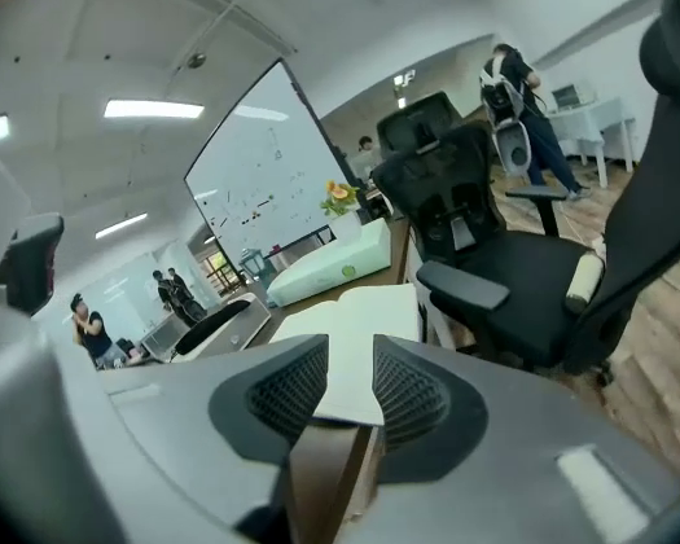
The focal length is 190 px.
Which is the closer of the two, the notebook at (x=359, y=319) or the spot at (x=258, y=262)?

The notebook at (x=359, y=319).

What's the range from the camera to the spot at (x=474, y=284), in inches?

14.7 inches.

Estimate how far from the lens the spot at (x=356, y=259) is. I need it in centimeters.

39.6 centimeters.

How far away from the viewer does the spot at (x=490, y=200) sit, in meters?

0.734 meters.

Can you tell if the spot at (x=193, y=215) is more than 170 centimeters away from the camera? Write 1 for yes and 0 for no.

1

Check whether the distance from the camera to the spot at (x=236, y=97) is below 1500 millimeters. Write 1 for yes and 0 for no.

0

